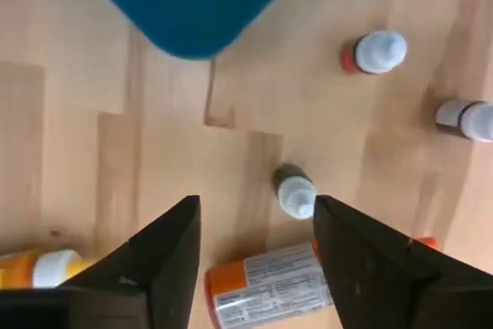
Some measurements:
Input: Should a gripper that must stay clear of the yellow bottle @ column 30, row 269 avoid moving left from the small bottle @ column 483, row 121, as seen by the camera?
Output: yes
Input: To get the yellow bottle @ column 30, row 269 more centred, should the arm rotate the camera a bit right?
Output: no
Input: If the small bottle @ column 483, row 121 were shoved to the left across the picture, would it head toward the middle or the edge?
Output: the middle
